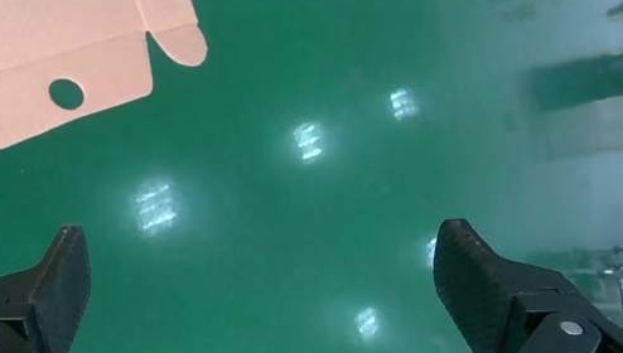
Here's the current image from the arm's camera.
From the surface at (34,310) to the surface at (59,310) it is 0.012 m.
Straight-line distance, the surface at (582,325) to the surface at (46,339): 0.104 m.
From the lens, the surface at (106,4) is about 0.397 m away.
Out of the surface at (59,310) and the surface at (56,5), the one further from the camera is the surface at (56,5).
